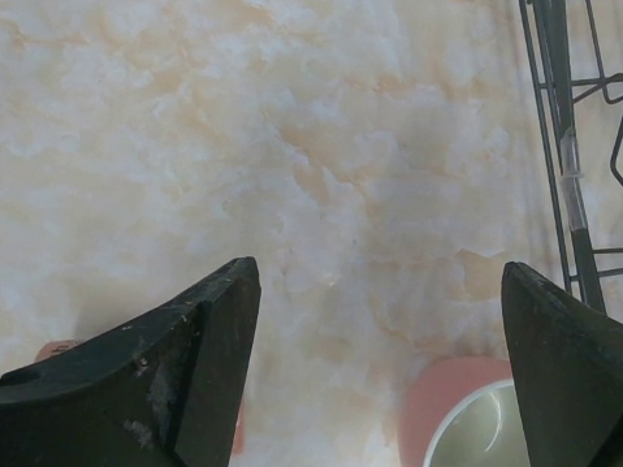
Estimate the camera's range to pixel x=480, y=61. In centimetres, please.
32.3 centimeters
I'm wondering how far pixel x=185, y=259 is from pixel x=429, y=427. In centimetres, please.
16.0 centimeters
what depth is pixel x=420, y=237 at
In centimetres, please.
31.7 centimeters
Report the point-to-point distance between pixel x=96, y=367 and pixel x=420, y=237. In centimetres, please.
25.3 centimeters
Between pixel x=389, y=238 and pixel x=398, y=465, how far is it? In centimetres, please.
12.4 centimeters
